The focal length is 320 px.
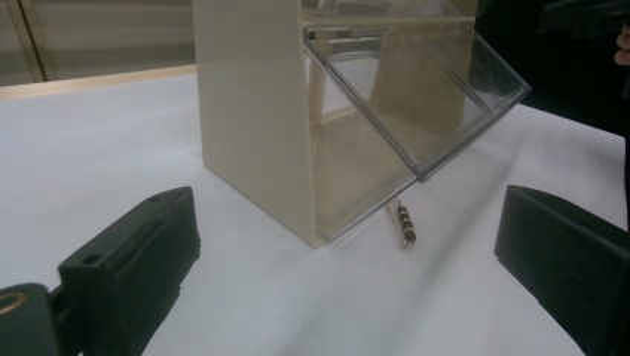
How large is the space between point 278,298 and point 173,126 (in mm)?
216

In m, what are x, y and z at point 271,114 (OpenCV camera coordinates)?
(-0.026, -0.038, 0.193)

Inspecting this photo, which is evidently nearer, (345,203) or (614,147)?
(345,203)

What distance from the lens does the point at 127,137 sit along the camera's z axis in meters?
0.286

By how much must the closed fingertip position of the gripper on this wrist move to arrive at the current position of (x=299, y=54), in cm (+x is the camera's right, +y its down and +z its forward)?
(-1.8, -7.1, 5.0)

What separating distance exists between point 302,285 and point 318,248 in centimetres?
3.2

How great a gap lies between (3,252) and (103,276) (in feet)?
0.583

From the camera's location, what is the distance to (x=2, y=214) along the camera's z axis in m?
0.195

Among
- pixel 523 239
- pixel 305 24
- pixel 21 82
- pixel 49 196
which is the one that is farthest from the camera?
pixel 21 82

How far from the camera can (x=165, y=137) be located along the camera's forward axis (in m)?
0.296

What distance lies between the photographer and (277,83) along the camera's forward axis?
18.1cm

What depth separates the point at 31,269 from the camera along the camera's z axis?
16.8 cm

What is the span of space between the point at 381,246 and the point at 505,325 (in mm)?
82

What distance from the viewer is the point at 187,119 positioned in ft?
1.088

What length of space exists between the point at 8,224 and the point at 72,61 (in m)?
1.347

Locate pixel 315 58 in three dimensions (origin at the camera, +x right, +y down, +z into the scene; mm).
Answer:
(0, -60, 161)

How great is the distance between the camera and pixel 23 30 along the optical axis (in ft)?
3.583

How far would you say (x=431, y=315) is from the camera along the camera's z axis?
0.179 m

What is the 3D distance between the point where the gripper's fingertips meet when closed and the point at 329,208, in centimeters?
12.8

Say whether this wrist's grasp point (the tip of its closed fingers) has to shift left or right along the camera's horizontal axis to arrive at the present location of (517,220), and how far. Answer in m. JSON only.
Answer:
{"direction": "right", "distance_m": 0.036}

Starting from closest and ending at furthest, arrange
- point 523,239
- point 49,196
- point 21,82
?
point 523,239 → point 49,196 → point 21,82

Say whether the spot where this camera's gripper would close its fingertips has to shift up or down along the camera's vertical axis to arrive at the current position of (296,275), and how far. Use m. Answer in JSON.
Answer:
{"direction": "down", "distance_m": 0.050}

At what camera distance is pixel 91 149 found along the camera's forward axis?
0.868ft

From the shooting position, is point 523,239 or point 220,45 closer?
point 523,239

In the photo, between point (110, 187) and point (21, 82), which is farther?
point (21, 82)

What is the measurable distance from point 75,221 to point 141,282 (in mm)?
176

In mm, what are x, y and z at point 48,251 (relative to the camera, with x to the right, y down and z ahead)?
(-149, 41, 178)
